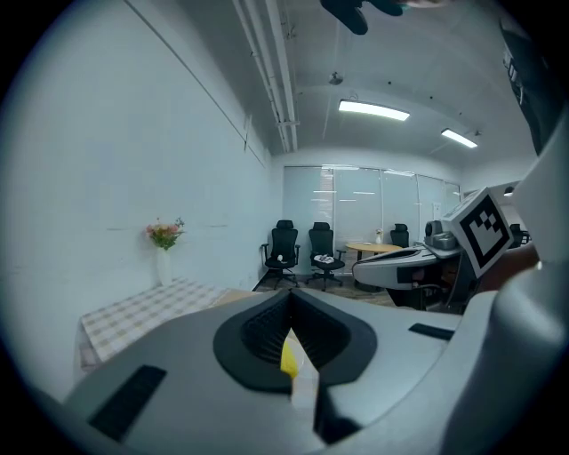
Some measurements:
**What's the z-distance of point [334, 224] from the camera? I need it in cm. Roughly is fine. Say it as you would aloud.**
two hundred sixty-nine centimetres

**What is the distance between the camera and point [303, 197]? I need it in cm. Roughly is fine. Say it as you would aloud.**
two hundred seventy-five centimetres

**What is the Euclidean distance between point [390, 195] and point [303, 197]? I need it in cm. Roughly is fine. Say it as you would aloud.**
two hundred one centimetres

